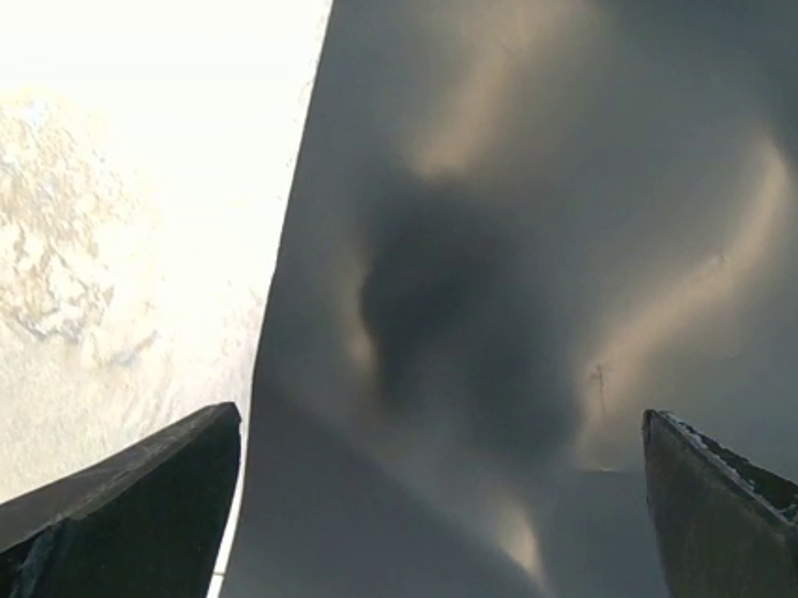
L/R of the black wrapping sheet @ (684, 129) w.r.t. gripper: right
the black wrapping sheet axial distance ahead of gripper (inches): 3.8
